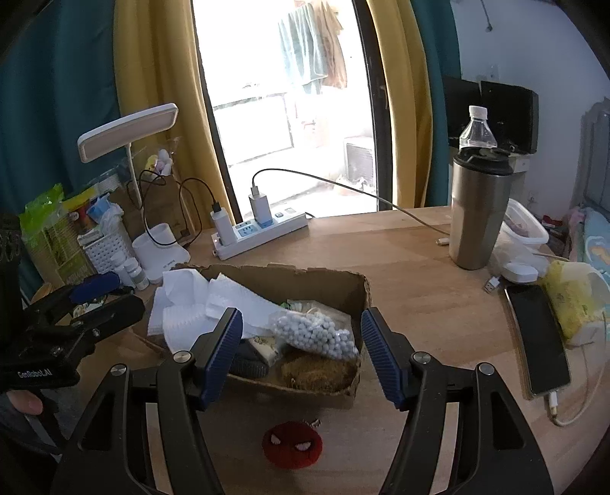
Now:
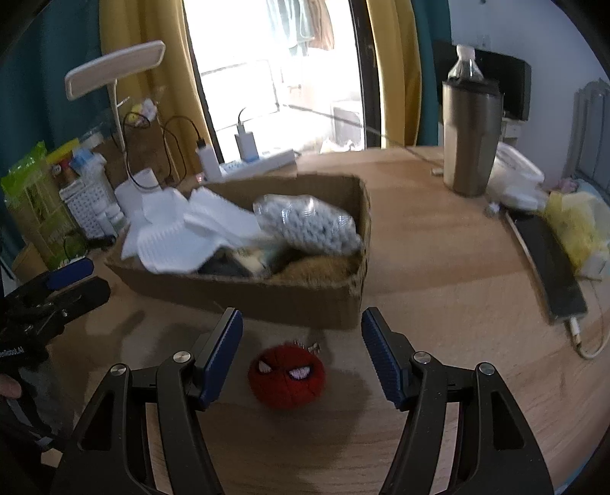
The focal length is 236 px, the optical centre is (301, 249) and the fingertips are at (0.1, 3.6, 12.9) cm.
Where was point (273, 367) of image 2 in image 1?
[282, 440]
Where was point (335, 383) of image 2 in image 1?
[331, 451]
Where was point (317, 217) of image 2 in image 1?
[323, 330]
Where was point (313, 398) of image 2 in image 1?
[312, 463]
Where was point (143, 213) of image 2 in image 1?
[165, 292]
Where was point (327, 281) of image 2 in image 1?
[326, 391]
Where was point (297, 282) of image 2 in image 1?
[302, 387]
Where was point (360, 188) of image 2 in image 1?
[364, 288]
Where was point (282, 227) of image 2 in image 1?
[293, 337]
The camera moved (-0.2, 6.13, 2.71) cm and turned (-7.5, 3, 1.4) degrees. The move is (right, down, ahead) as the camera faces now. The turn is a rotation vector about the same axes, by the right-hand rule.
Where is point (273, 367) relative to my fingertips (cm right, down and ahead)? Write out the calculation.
In image 1: (282, 440)
Lens distortion: too large to triangulate
Estimated depth ≈ 13.3 cm
Right of the camera ≈ -1.7 cm
Down from the camera ≈ 7.3 cm
Offset = (right, down, depth) − fingertips = (-1.7, 7.3, 13.3) − (0.1, 3.6, 12.9) = (-1.8, 3.7, 0.4) cm
Is that point where the fingertips would close? no
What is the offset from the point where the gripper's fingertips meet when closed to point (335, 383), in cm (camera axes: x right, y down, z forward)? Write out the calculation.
In image 1: (331, 451)
Lens distortion: too large to triangulate
Estimated depth ≈ 14.3 cm
Right of the camera ≈ 2.4 cm
Down from the camera ≈ 9.3 cm
Offset = (right, down, depth) − fingertips = (2.4, 9.3, 14.3) − (0.1, 3.6, 12.9) = (2.3, 5.7, 1.4) cm
Is that point where the fingertips would close? no
